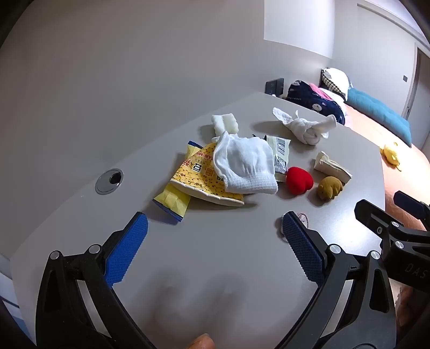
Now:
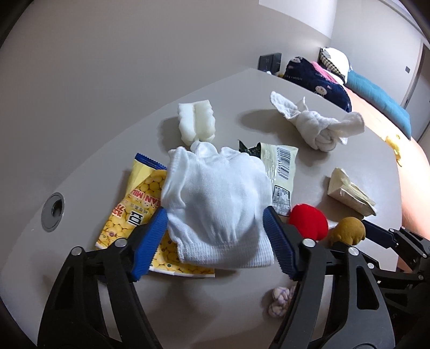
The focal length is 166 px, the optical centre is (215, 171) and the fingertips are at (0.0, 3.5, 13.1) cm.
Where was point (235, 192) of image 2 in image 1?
[253, 150]
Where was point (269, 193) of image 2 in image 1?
[272, 156]
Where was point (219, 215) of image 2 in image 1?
[246, 159]
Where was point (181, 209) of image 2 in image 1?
[225, 159]
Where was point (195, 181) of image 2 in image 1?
[232, 146]
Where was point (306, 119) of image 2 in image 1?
[296, 123]
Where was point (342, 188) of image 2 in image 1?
[321, 160]
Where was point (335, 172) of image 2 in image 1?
[318, 155]
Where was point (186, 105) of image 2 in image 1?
[217, 116]
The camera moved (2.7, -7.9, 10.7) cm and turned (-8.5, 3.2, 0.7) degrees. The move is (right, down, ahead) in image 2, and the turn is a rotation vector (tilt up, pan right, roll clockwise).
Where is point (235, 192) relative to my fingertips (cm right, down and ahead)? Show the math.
In image 1: (253, 150)
Lens distortion: small
With the camera's turn undone = (253, 150) rotated by (8.5, -3.2, -0.7) degrees = (244, 124)
Shift in y = 124 − 192 = -68 px
Pixels from centre = 124 − 171 = -47 px
Depth = (focal length × move down − pixels from centre × move ahead) / shift = (166 × (-7.9) − (-47) × 10.7) / (-68) = (-1311.4 − (-502.9)) / (-68) = -808.5 / (-68) = 11.9 cm
Right of the camera = (x − centre x) × depth / focal length = (235 − 215) × 11.9 / 166 = 1.4 cm
Down from the camera = (y − centre y) × depth / focal length = (192 − 171) × 11.9 / 166 = 1.5 cm
Offset = (right, down, depth) − fingertips = (1.4, 1.5, 11.9) − (0.0, 3.5, 13.1) = (1.4, -2.0, -1.2) cm
Would closing now pinch that exact spot? no
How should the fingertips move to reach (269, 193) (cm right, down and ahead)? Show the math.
In image 1: (272, 156)
Lens distortion: small
With the camera's turn undone = (272, 156) rotated by (8.5, -3.2, -0.7) degrees = (263, 130)
Shift in y = 130 − 193 = -63 px
Pixels from centre = 130 − 171 = -41 px
Depth = (focal length × move down − pixels from centre × move ahead) / shift = (166 × (-7.9) − (-41) × 10.7) / (-63) = (-1311.4 − (-438.7)) / (-63) = -872.7 / (-63) = 13.9 cm
Right of the camera ≈ 4.7 cm
Down from the camera ≈ 2.0 cm
Offset = (right, down, depth) − fingertips = (4.7, 2.0, 13.9) − (0.0, 3.5, 13.1) = (4.7, -1.5, 0.8) cm
Would closing now pinch that exact spot? maybe
